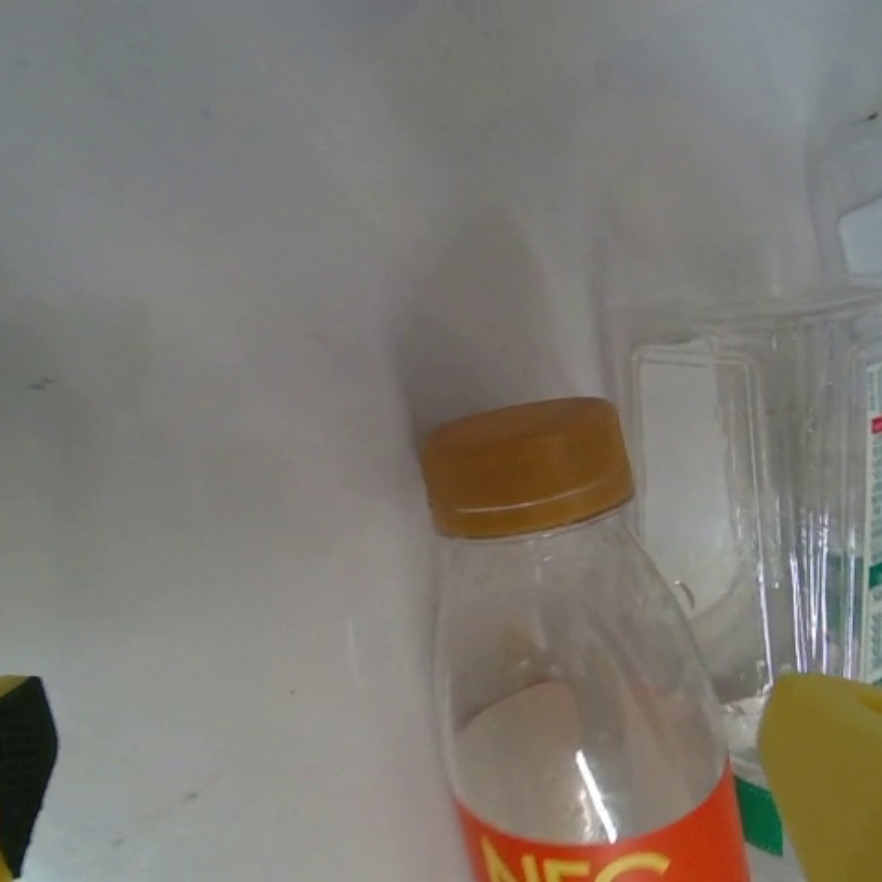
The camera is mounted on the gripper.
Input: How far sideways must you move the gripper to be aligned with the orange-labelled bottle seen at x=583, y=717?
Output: Right 34 mm
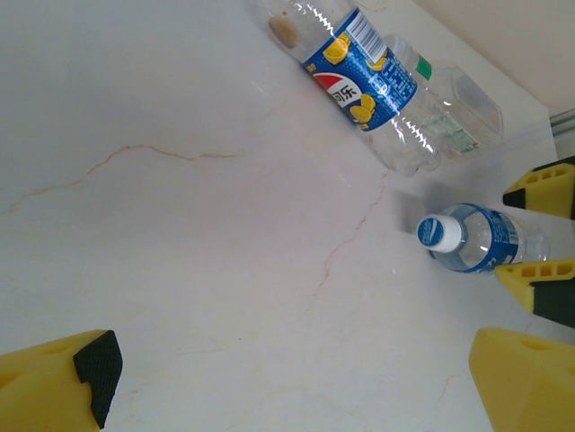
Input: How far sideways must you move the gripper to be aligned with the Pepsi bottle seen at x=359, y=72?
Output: Right 51 mm
